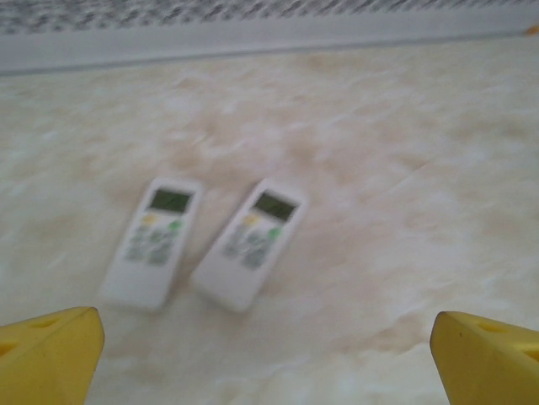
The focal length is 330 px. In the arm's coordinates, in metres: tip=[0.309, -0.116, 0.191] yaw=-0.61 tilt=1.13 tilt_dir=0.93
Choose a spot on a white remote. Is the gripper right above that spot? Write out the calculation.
White remote: at (231, 273)
Going straight down, the gripper lands: below the image
Gap right in the image ~ -0.020 m
Gap up in the image ~ 0.103 m
Image right, in the arm's axes = (cos(yaw), sin(yaw)) = (cos(-0.61), sin(-0.61)) = (0.820, -0.573)
Image up, in the arm's axes = (-sin(yaw), cos(yaw)) = (0.573, 0.820)
Move = gap right * image right + gap up * image up = -0.020 * (0.820, -0.573) + 0.103 * (0.573, 0.820) = (0.043, 0.096) m
Goal = tip + move = (0.309, -0.116) + (0.043, 0.096) = (0.352, -0.020) m
Length of the move = sqrt(0.043**2 + 0.096**2) = 0.105 m
Lined up (within 0.02 m)? 0.105 >= 0.02, so no
